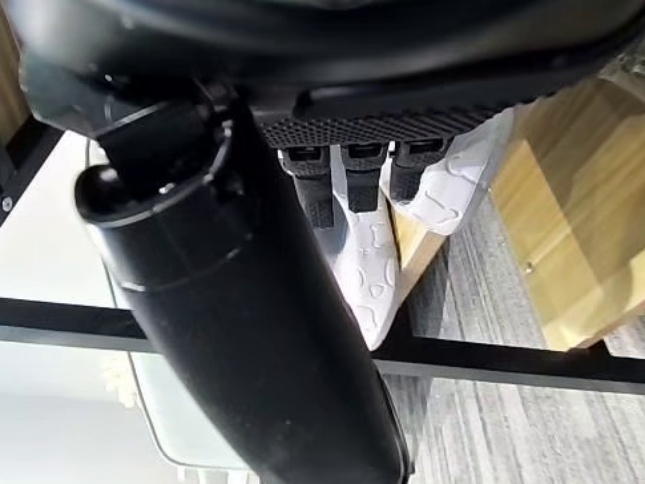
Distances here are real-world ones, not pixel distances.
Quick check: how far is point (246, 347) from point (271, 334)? Between point (246, 347) and point (271, 334), the distance is 0.004 m.
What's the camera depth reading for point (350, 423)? Relative to the camera, point (350, 423) sits at a depth of 0.074 m.
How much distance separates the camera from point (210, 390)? From where the picture was taken, point (210, 390) is about 0.065 m away.
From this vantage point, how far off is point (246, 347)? The photo places point (246, 347) at a depth of 0.062 m.
